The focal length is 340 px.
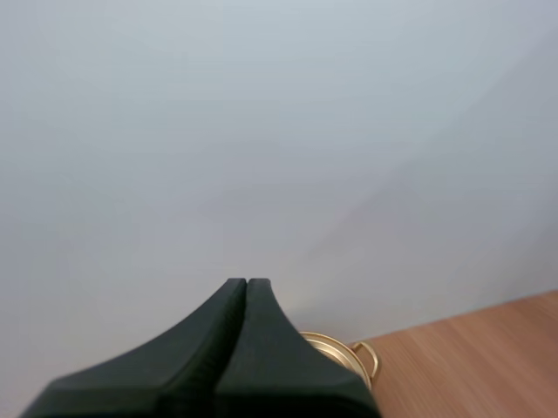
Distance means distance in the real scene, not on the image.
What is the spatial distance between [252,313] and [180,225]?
13.10 inches

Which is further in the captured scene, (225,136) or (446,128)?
(446,128)

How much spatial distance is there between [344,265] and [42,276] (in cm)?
38.5

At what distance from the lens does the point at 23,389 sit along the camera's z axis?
454 millimetres

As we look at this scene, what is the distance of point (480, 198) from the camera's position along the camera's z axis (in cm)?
50.8

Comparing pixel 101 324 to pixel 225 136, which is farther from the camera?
pixel 101 324

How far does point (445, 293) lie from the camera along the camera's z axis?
580 millimetres

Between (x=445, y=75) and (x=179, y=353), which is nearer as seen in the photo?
(x=179, y=353)

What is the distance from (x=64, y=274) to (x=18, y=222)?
0.258ft

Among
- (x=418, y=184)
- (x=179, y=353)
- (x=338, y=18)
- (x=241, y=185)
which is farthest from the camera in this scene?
(x=418, y=184)

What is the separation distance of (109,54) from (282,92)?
0.168m

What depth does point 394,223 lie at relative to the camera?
487 mm

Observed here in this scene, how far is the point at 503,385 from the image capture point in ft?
1.586

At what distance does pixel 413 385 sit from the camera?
0.491 metres

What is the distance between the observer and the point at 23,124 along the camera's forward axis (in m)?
0.313

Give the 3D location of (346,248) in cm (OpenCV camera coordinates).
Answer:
(8.8, 5.8, 48.6)

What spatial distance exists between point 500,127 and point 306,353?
1.684 ft

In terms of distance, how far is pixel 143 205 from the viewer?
14.96 inches

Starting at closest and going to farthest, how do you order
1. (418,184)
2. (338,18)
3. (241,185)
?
(338,18) < (241,185) < (418,184)

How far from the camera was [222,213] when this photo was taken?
16.21 inches

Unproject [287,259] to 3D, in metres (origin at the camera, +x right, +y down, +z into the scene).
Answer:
(0.003, 0.070, 0.468)

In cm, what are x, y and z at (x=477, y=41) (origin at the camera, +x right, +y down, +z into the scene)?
(22.9, -19.9, 39.9)

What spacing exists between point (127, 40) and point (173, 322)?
1.150 feet
